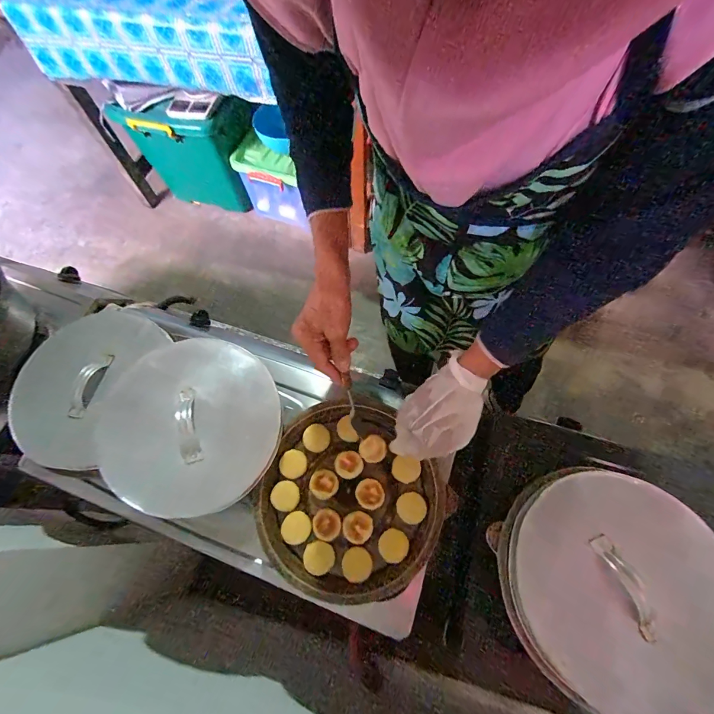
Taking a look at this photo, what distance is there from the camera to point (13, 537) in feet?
3.592

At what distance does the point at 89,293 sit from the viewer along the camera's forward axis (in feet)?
2.729

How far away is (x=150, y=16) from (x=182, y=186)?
0.678m

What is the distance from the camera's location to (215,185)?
1.460 meters

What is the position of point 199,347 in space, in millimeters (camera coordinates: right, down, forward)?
(-250, -15, 560)

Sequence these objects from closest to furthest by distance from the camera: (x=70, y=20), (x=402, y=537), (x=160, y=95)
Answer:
1. (x=402, y=537)
2. (x=70, y=20)
3. (x=160, y=95)

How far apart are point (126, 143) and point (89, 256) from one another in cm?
49.8

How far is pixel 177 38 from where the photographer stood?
34.99 inches

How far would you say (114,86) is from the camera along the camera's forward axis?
1.166 m

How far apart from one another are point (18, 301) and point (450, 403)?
83.1 centimetres

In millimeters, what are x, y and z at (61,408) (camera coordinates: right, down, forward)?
(-442, 78, 529)

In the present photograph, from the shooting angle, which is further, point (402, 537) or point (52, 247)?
point (52, 247)

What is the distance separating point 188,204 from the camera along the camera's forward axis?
1.540 metres

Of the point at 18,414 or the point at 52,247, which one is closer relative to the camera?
the point at 18,414

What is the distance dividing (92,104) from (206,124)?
1.269 feet

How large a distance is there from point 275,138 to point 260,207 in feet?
0.995

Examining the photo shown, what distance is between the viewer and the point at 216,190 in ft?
4.874

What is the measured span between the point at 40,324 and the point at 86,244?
1046 millimetres

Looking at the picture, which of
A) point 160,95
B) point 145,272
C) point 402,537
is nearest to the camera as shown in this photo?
point 402,537

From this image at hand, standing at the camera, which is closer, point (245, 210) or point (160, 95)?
point (160, 95)

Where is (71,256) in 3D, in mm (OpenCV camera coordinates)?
(-1184, -416, 1464)

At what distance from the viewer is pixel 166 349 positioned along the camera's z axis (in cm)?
56.9

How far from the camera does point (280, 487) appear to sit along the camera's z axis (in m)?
0.514
